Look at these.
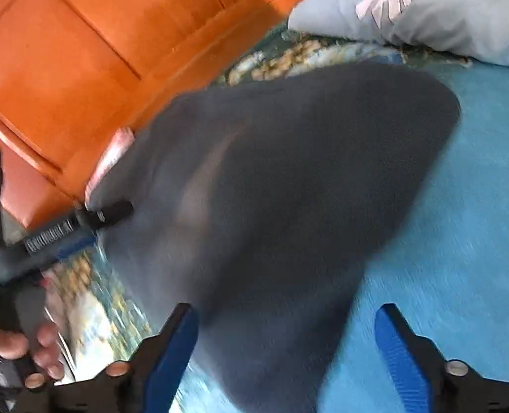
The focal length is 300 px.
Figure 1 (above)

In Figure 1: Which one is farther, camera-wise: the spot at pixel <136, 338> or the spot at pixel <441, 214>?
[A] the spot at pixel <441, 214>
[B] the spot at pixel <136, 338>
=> B
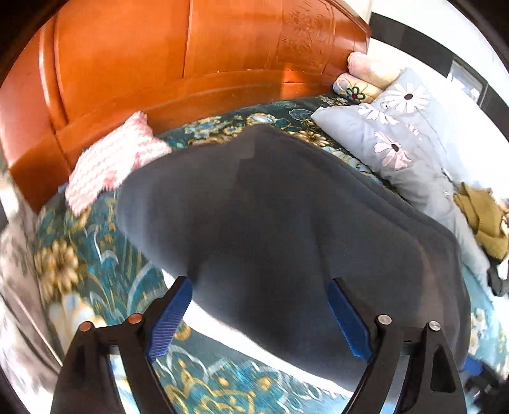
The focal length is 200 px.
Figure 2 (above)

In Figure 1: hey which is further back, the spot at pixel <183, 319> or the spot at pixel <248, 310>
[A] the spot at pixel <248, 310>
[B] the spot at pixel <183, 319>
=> A
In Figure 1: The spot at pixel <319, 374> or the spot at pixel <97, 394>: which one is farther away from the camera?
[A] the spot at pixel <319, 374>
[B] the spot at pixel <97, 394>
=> A
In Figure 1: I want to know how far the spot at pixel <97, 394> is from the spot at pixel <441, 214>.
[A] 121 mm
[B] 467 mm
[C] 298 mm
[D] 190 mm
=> D
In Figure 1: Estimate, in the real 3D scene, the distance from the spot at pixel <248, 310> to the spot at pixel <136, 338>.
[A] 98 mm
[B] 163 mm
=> B
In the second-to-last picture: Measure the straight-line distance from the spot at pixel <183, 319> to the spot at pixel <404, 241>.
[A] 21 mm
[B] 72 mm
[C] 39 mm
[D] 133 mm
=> D
